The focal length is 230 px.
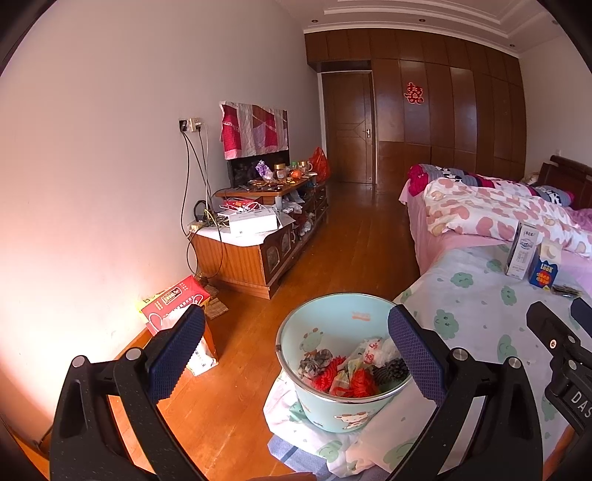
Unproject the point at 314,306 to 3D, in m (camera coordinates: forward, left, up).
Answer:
(0.398, -0.033, -0.114)

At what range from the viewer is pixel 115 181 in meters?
0.772

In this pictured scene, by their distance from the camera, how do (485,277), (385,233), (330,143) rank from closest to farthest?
(485,277), (385,233), (330,143)

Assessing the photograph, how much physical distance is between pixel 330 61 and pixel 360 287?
11.176ft

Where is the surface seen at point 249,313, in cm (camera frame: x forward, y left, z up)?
(120.7, 25.8, -38.7)

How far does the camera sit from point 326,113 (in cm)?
365.6

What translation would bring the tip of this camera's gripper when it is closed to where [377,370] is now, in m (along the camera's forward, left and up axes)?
(0.204, -0.140, -0.187)

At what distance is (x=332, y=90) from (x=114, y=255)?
4084mm

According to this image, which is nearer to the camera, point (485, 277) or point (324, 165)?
point (485, 277)

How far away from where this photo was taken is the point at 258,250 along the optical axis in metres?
1.152

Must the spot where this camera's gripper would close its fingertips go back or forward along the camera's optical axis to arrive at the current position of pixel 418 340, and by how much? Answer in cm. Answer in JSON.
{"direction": "back", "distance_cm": 5.4}

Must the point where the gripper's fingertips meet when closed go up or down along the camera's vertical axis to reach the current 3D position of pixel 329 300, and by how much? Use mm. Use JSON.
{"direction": "down", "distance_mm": 70}

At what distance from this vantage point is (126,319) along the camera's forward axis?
865mm

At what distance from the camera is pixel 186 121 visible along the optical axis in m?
1.102

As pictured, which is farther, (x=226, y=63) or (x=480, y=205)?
(x=226, y=63)

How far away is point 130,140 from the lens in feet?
2.609

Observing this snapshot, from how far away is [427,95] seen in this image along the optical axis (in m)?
2.411

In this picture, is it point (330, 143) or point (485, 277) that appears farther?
point (330, 143)

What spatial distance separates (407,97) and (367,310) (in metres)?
3.461

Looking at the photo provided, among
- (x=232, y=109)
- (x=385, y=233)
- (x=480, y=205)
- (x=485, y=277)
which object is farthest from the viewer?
(x=385, y=233)

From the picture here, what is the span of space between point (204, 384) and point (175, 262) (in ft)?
2.319

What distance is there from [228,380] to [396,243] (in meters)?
1.659

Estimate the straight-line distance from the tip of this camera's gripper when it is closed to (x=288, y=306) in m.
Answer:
1.165

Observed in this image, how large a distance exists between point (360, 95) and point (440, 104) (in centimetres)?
141.0

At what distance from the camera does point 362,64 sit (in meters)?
2.695

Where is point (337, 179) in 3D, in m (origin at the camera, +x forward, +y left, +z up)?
(4.108, -0.763, 1.192)

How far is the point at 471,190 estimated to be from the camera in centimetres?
112.8
